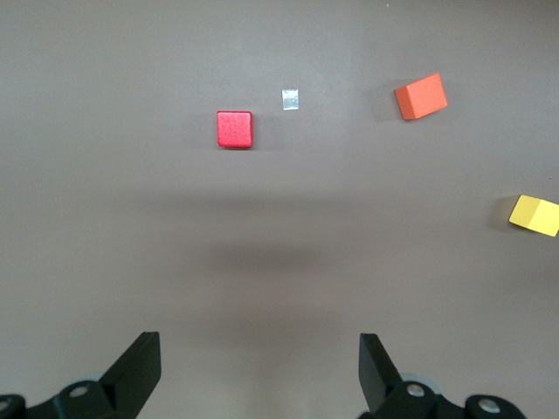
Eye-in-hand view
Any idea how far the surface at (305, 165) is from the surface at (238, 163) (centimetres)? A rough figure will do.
Approximately 11 centimetres.
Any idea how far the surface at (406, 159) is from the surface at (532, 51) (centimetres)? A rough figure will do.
Approximately 24 centimetres.
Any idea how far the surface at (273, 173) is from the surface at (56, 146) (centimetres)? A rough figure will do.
Approximately 34 centimetres.
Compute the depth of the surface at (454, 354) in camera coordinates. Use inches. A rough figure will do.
Roughly 25 inches.
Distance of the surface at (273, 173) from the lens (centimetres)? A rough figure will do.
I'd say 54 centimetres.
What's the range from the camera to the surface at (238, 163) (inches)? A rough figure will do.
It's about 21 inches away.
